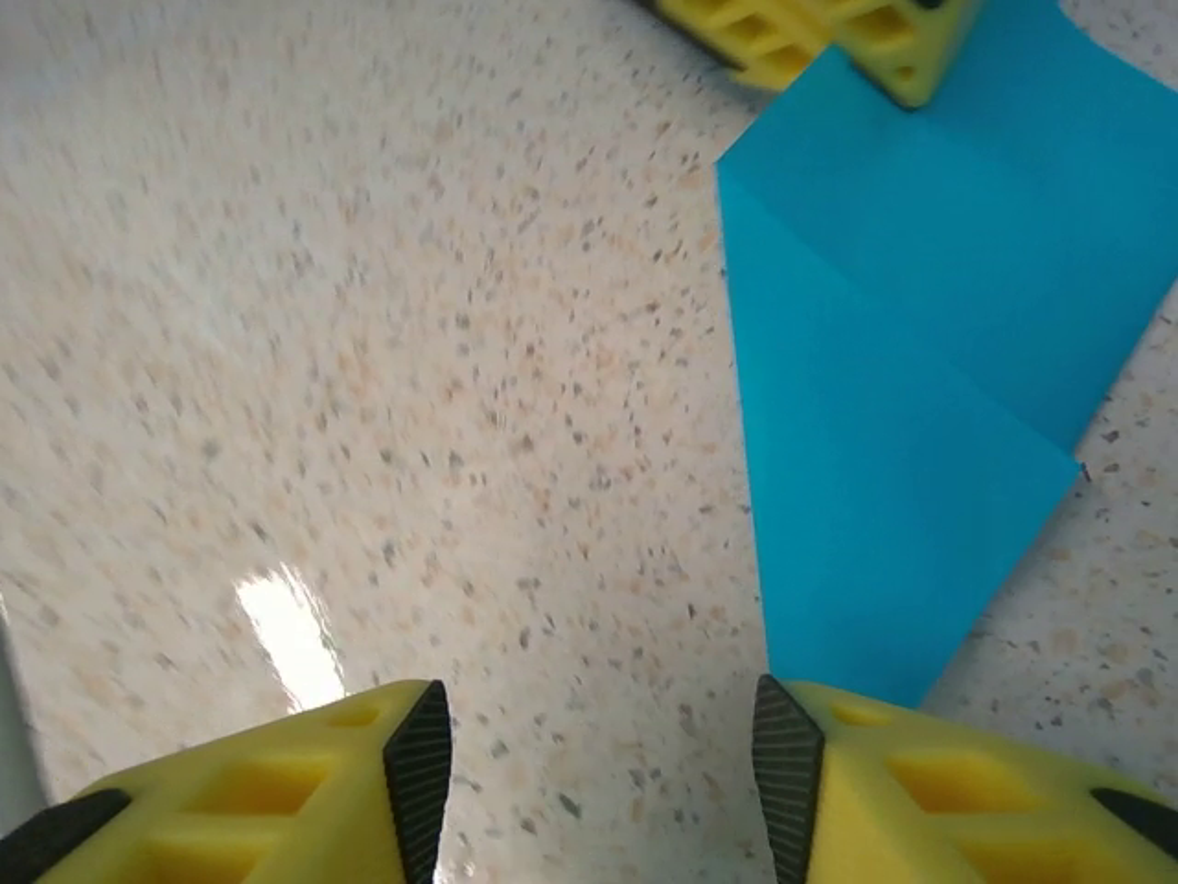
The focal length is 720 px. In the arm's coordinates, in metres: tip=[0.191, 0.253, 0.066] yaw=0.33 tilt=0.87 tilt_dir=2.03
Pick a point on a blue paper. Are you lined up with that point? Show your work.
Blue paper: pixel (950, 271)
Going straight down, the gripper lands at: (646, 728)
Error right in the picture ≈ 0.068 m
Error up in the picture ≈ 0.088 m
Picture right, in the arm's axes = (cos(yaw), sin(yaw)) = (cos(0.33), sin(0.33)) = (0.946, 0.324)
Picture up, in the arm's axes = (-sin(yaw), cos(yaw)) = (-0.324, 0.946)
Move = error right · picture right + error up · picture up = 0.068 · (0.946, 0.324) + 0.088 · (-0.324, 0.946) = (0.036, 0.105) m
Goal = tip + move = (0.191, 0.253) + (0.036, 0.105) = (0.227, 0.358) m
Length of the move = √(0.036² + 0.105²) = 0.111 m
Lined up (within 0.02 m)? 0.111 ≥ 0.02, so no
